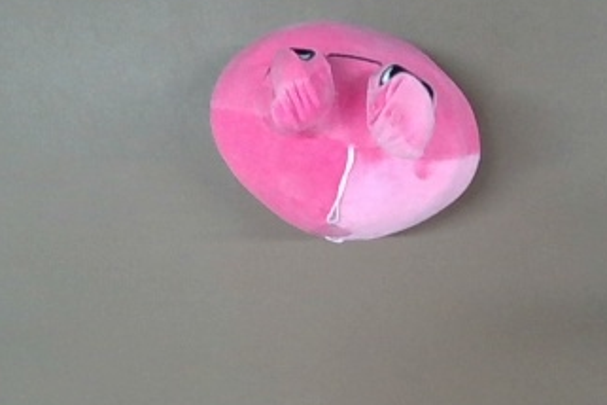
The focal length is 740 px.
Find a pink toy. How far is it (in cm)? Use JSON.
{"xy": [343, 129], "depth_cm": 44.7}
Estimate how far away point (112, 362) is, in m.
0.64
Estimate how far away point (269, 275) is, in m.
0.62
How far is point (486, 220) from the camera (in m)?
0.60
